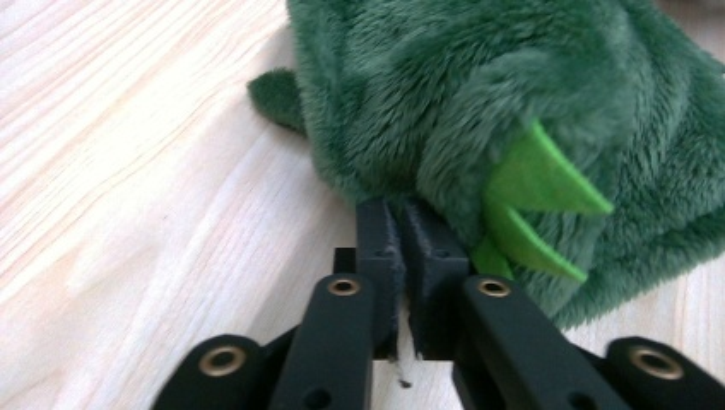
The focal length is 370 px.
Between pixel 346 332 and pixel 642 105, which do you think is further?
pixel 642 105

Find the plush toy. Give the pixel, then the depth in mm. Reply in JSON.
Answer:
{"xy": [515, 111], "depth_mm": 78}

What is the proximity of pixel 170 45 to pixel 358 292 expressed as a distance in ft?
0.529

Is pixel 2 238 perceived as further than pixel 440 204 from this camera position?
Yes

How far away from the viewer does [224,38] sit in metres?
0.176

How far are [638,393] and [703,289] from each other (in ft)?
0.433

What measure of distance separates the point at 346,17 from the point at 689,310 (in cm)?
16.3

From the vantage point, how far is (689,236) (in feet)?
0.341

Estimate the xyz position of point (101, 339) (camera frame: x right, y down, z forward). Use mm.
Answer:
(-78, 40, 110)

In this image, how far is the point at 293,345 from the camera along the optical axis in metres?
0.056

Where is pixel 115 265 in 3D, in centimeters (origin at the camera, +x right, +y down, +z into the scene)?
(-8.1, 2.0, 12.1)

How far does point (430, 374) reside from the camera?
10.9 centimetres

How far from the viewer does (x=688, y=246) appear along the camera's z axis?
104mm

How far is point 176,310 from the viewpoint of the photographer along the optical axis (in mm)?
116

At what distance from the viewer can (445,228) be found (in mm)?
88

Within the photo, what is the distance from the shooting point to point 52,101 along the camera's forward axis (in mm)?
147

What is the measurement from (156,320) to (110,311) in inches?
0.57

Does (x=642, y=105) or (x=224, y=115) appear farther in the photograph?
(x=224, y=115)
